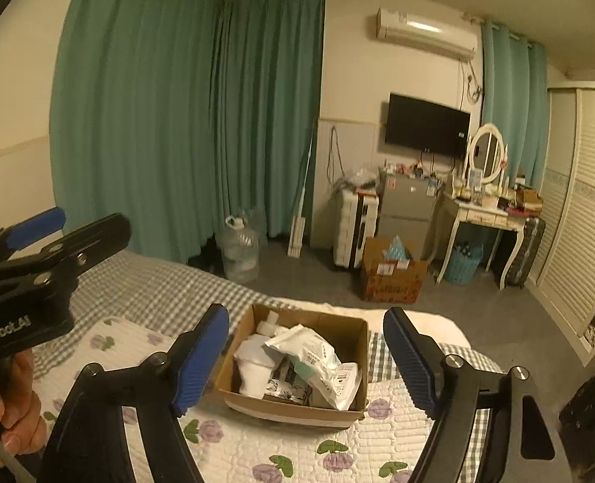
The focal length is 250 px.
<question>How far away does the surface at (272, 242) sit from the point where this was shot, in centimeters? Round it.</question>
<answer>Depth: 243 cm.</answer>
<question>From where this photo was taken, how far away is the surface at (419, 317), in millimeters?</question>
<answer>Close to 653 mm.</answer>
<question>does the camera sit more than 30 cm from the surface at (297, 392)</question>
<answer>Yes</answer>
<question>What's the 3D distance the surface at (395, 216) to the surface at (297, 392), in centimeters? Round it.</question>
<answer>Looks like 162 cm.</answer>
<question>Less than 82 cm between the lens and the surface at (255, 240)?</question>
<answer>No</answer>
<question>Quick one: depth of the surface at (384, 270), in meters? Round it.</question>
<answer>The depth is 1.54 m.</answer>
